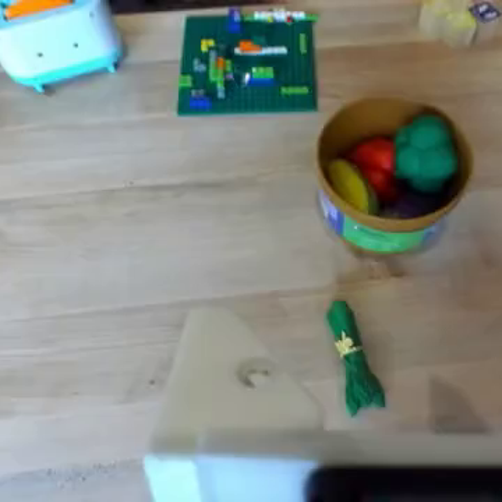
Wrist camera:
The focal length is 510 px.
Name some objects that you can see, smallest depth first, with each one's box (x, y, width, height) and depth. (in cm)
green string bundle: [326, 301, 59, 115]; 44.1 cm
green toy broccoli: [395, 114, 62, 80]; 45.4 cm
purple toy eggplant: [382, 190, 67, 29]; 47.6 cm
red toy pepper: [349, 138, 50, 66]; 50.0 cm
cardboard canister: [317, 99, 156, 155]; 50.4 cm
green lego baseplate: [177, 15, 140, 101]; 63.3 cm

